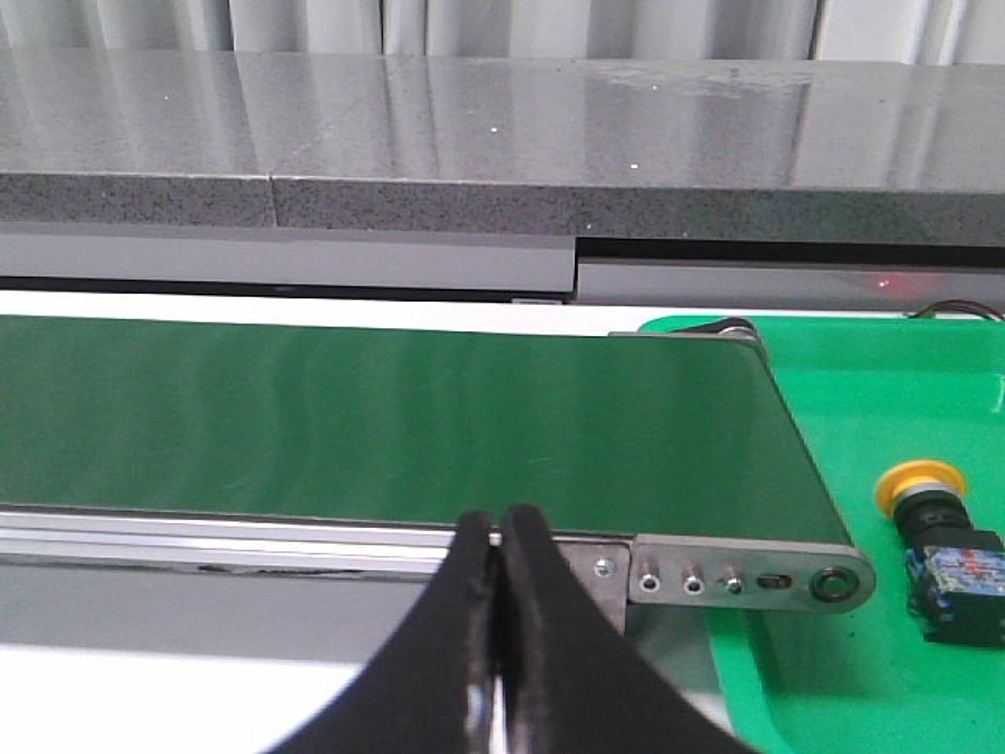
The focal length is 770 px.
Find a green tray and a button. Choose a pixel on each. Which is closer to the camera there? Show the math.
Green tray: pixel (815, 691), depth ≈ 29.1 cm
Button: pixel (939, 527), depth ≈ 33.4 cm
Comparison: 29.1 < 33.4
Closer: green tray
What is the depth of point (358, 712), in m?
0.065
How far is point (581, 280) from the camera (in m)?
0.603
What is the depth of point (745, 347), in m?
0.389
